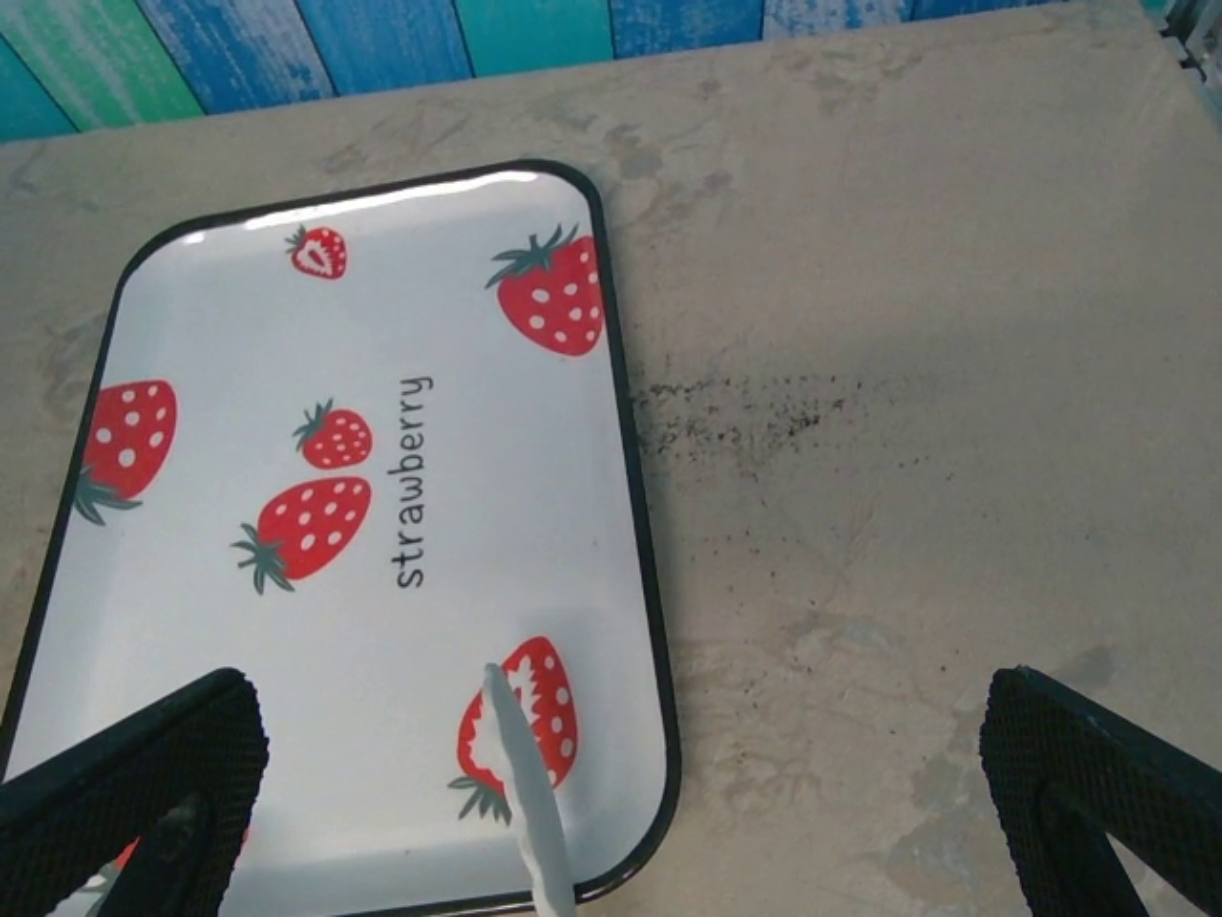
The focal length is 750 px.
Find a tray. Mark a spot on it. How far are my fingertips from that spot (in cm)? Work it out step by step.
Where the fingertips would meet: pixel (622, 709), depth ≈ 9.6 cm
Tray: pixel (640, 575), depth ≈ 29.6 cm
Ahead = object depth − fingertip depth = 29.6 − 9.6 = 20.0 cm
Right of the fingertips ≈ 1.0 cm
Down from the fingertips ≈ 1.5 cm
Total distance = √(ahead² + right² + down²) = √(20.0² + 1.0² + 1.5²) = 20.1 cm
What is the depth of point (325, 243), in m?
0.416
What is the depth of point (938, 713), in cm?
27.3
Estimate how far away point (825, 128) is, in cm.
42.0
